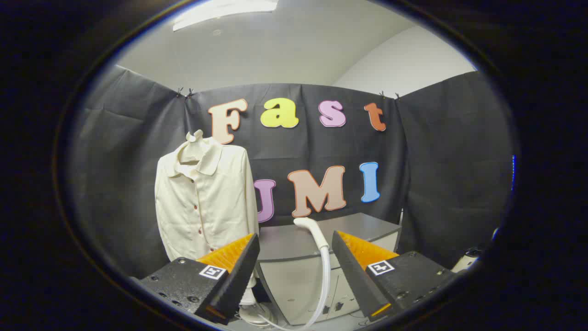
What is the true 3D distance from the point at (261, 182) to the point at (307, 189)? (Unit: mm) Answer in JSON.
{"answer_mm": 261}

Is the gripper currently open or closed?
The gripper is open.

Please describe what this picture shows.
A gripper with two jaws faces a hanging cream shirt and a grey surface with a white hose-like object, in front of black curtains bearing colourful letters that spell "Fast UMI".

Between the cream button-up shirt at pixel (204, 200) and the point at (419, 170), which is further from where the shot was taken? Answer in JSON.
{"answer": "point at (419, 170)"}

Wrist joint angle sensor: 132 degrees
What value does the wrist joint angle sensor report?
132 degrees

Determine whether the point at (335, 197) is located at a distance greater than 400 mm from the camera. Answer in JSON.
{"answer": true}

Now find how far the point at (335, 197) is from the cream button-up shirt at pixel (204, 200). (Unit: mm) Answer in JSON.
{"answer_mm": 705}

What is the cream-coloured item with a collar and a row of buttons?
It is a long-sleeved button-up shirt.

